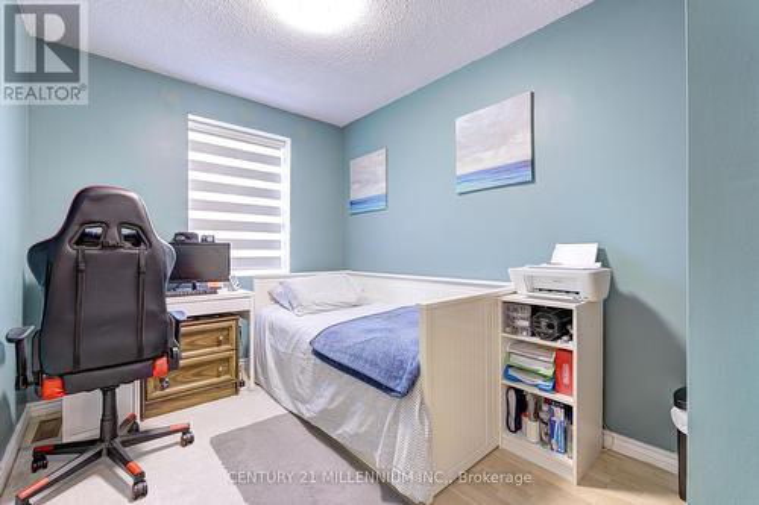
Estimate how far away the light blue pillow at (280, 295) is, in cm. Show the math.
Edges: (278, 283), (292, 311)
Actual span ≈ 27.9 cm
Apparent span = √((292 - 278)² + (311 - 283)²) = 31 px
Focal length ≈ 330 px
Depth = focal length × actual span / apparent span = 330 × 27.9 / 31 = 297.0 cm
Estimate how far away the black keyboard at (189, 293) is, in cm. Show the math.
Edges: (166, 294), (217, 291)
Actual span ≈ 37.8 cm
Apparent span = √((217 - 166)² + (294 - 291)²) = 51 px
Depth = focal length × actual span / apparent span = 330 × 37.8 / 51 = 244.6 cm
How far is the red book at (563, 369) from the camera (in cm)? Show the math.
Edges: (563, 349), (563, 394)
Actual span ≈ 23.1 cm
Apparent span = 394 - 349 = 45 px
Depth = focal length × actual span / apparent span = 330 × 23.1 / 45 = 169.4 cm
